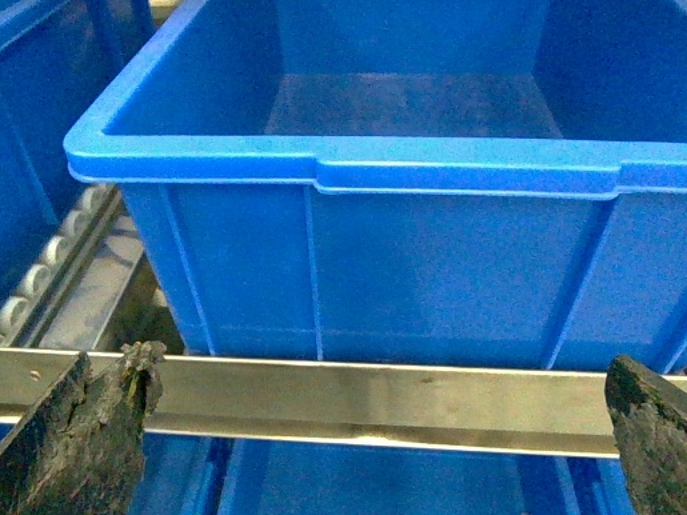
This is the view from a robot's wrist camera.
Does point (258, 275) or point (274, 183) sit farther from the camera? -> point (258, 275)
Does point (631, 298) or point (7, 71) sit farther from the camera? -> point (7, 71)
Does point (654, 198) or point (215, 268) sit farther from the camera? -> point (215, 268)
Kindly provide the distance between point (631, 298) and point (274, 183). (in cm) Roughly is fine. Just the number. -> 19
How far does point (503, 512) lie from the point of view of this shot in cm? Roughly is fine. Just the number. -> 72
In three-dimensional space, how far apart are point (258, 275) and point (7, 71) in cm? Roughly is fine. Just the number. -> 27
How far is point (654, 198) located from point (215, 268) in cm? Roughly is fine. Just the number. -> 21
